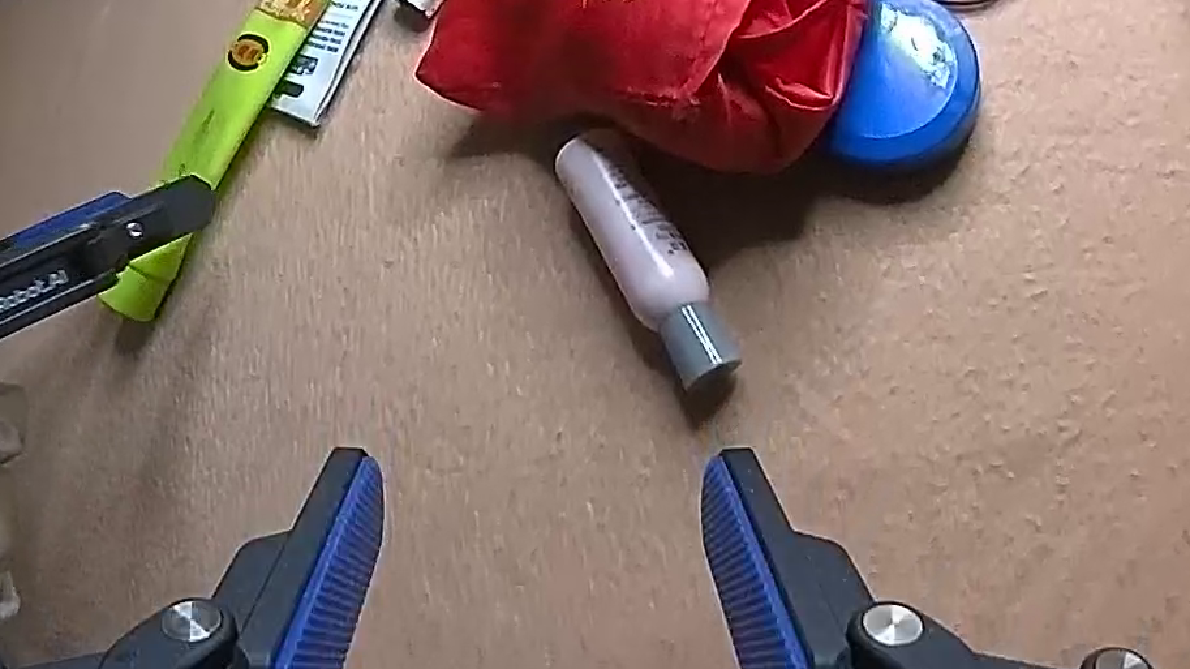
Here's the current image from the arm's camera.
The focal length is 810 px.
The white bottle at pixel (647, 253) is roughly 2 centimetres across.
